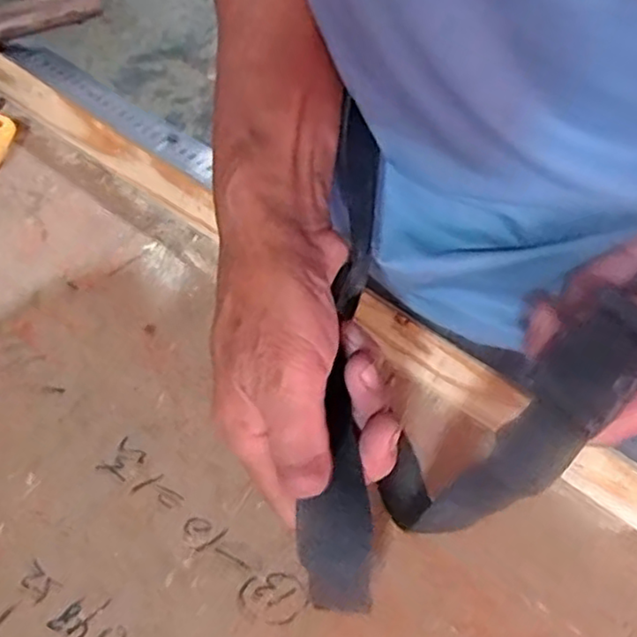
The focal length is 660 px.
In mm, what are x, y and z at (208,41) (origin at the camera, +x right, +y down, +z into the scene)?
(-379, -948, 2319)

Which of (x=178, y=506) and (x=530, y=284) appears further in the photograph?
(x=178, y=506)

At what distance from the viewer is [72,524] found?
399 mm

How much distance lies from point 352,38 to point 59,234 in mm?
355

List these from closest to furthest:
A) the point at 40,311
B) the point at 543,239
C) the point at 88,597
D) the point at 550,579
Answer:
the point at 543,239 → the point at 88,597 → the point at 550,579 → the point at 40,311

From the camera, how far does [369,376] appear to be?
28.4 centimetres

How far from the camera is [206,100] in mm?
2052

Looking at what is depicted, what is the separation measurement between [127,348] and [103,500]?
4.60 inches

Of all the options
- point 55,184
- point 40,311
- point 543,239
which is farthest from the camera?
point 55,184

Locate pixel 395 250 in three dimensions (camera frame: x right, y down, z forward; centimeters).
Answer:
(4.0, -3.5, 34.8)

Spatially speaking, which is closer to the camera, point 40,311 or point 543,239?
point 543,239

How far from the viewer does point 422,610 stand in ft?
1.271

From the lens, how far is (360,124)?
12.62 inches

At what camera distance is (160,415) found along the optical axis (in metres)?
0.450

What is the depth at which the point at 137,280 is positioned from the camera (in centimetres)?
52.6

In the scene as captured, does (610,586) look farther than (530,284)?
Yes

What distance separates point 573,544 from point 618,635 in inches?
2.27

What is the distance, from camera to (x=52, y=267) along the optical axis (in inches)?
20.58

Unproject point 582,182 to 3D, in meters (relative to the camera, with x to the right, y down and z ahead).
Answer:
(0.101, -0.052, 0.260)

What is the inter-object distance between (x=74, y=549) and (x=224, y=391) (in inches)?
7.87

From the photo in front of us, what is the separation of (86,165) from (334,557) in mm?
464

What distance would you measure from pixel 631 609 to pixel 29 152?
1.945ft

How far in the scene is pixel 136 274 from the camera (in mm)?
528
